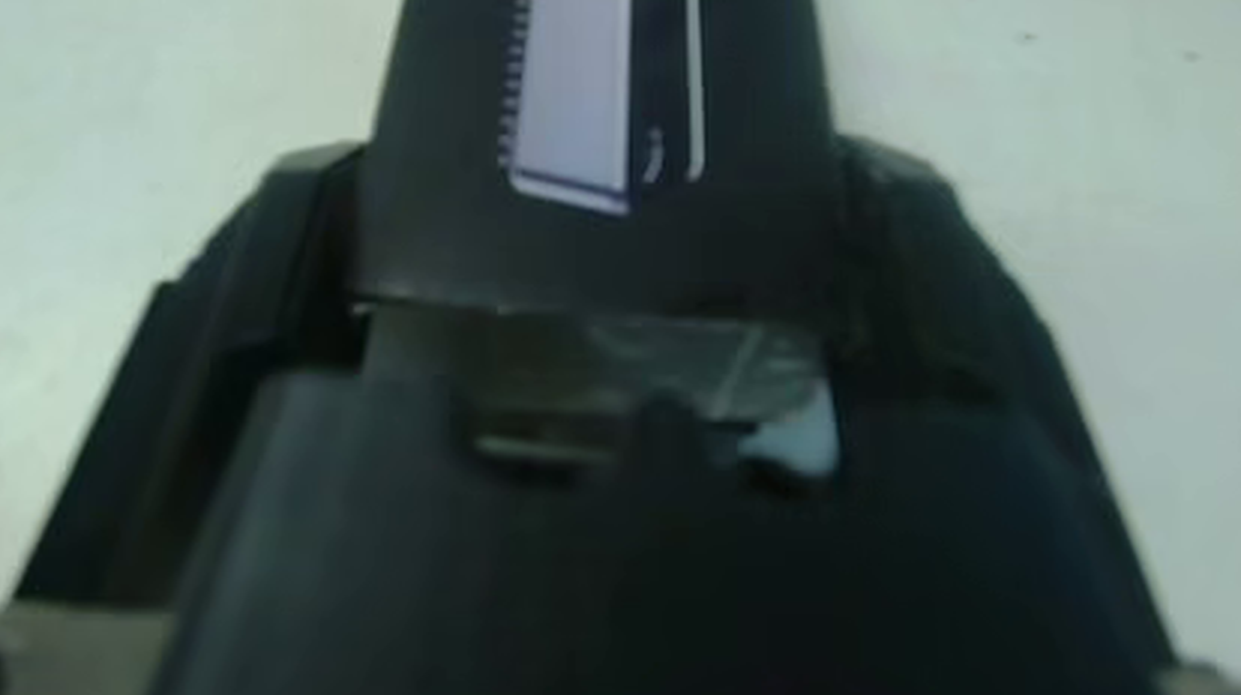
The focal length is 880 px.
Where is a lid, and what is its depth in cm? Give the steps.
Location: (598, 22)
Opposite edges: (401, 18), (817, 41)
Size in pixels = sqrt((817 - 401)^2 + (41 - 18)^2) = 417 px
Real size: about 5.5 cm
Distance from the camera = focal length * real size / size in pixels = 880 * 5.5 / 417 = 11.6 cm
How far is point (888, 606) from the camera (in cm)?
5.0
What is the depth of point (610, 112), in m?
0.108
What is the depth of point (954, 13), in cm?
19.2
